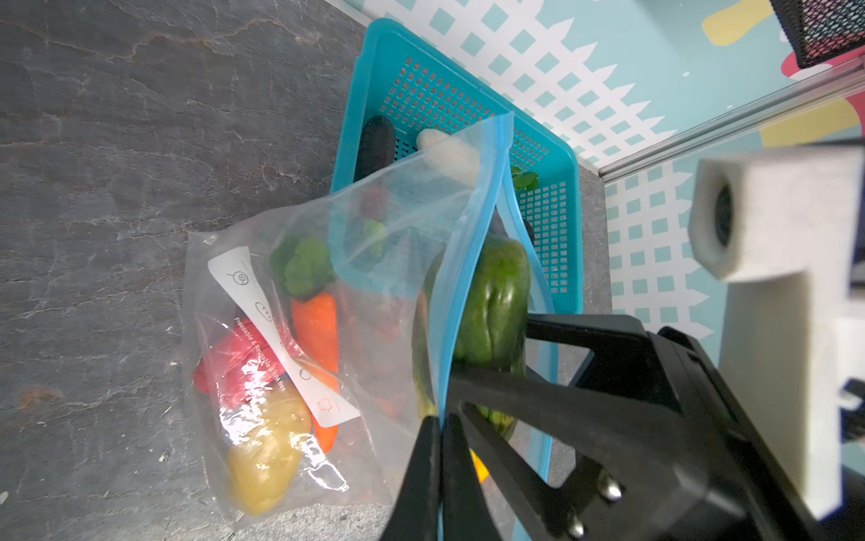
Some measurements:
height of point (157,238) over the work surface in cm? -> 0.0 cm
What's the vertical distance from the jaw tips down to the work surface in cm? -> 26.4 cm
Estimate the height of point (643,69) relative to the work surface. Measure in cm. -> 17.8 cm
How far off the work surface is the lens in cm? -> 34.9 cm
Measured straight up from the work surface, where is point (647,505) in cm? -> 30.4 cm
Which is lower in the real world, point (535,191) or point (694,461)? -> point (535,191)
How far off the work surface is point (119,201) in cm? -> 0.0 cm
